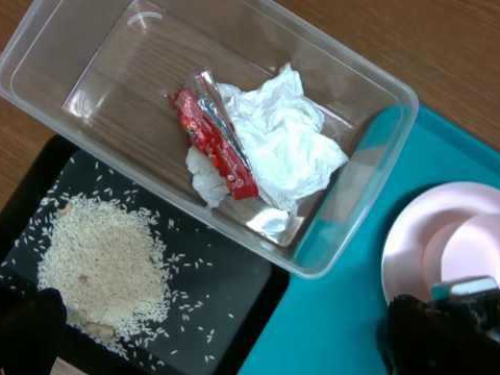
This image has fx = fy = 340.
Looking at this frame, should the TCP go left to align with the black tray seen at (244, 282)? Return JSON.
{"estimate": false}
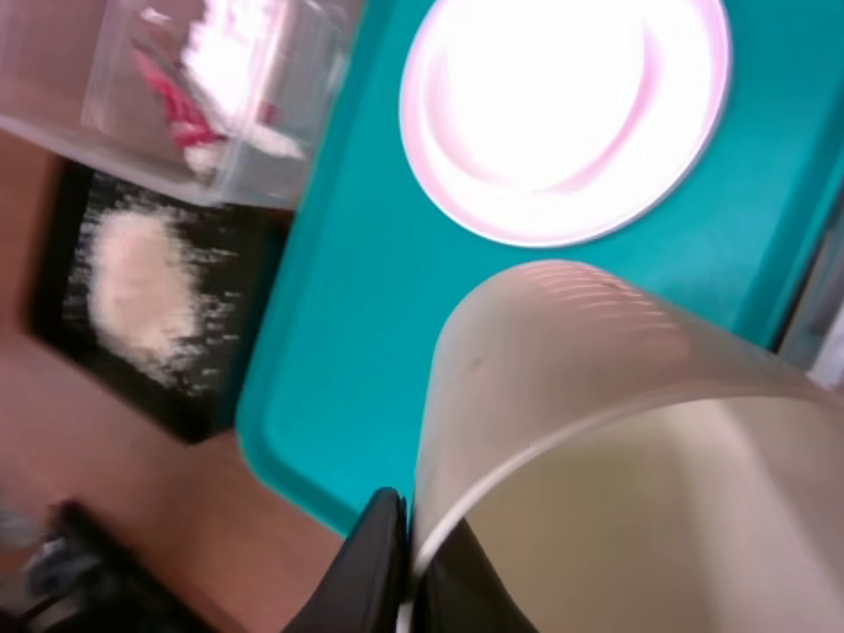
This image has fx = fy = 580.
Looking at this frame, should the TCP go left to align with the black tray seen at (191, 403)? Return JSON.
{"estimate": true}
